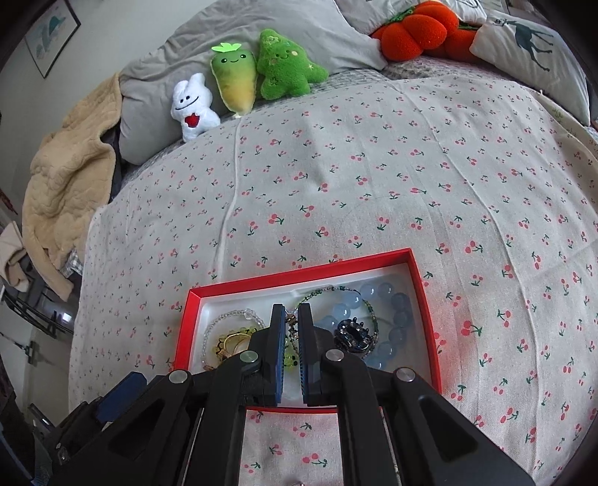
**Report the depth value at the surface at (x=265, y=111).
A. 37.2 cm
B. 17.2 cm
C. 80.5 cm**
A

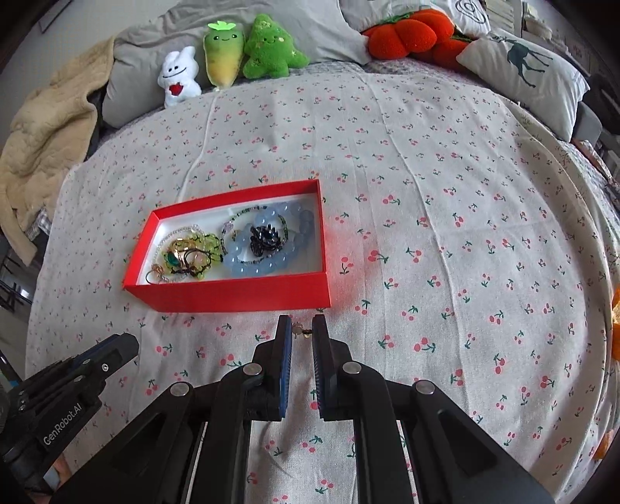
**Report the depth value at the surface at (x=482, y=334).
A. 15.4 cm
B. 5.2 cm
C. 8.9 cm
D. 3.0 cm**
A

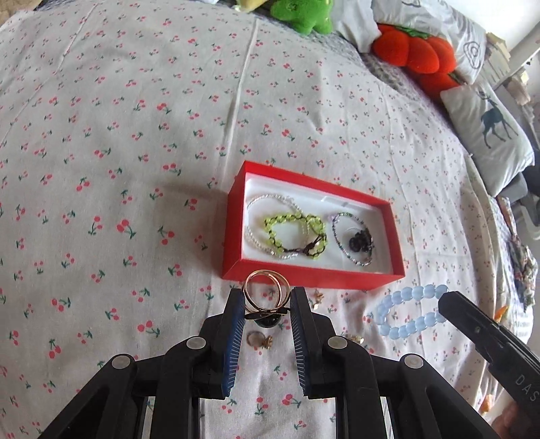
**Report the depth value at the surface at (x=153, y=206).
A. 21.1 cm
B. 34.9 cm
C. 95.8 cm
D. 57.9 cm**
A

